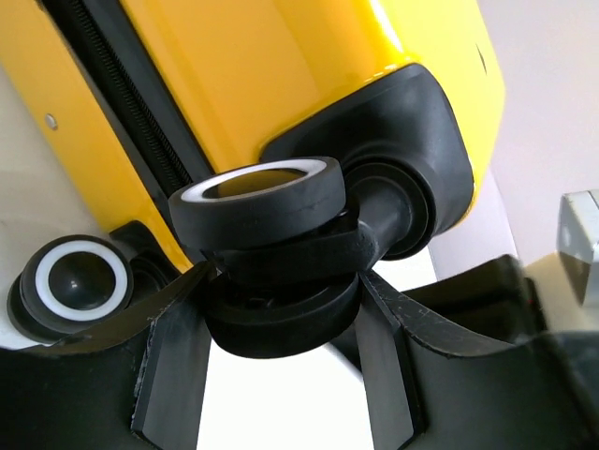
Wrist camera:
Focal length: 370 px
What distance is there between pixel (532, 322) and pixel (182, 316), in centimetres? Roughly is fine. About 16 cm
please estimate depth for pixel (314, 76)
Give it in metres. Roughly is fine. About 0.15 m
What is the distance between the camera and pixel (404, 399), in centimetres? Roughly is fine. About 7 cm
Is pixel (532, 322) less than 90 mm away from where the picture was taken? No
